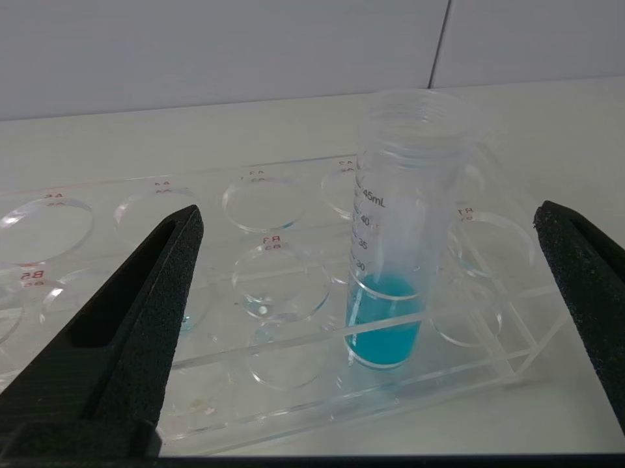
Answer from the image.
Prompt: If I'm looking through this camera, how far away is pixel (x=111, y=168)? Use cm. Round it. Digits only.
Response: 28

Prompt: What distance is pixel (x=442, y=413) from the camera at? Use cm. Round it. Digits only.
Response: 18

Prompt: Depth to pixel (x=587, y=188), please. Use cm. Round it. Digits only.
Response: 29

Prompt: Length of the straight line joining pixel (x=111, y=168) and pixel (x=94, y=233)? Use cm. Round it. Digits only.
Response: 6

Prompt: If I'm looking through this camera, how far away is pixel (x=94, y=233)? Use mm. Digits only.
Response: 245

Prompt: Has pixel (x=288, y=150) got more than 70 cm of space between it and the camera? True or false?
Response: false

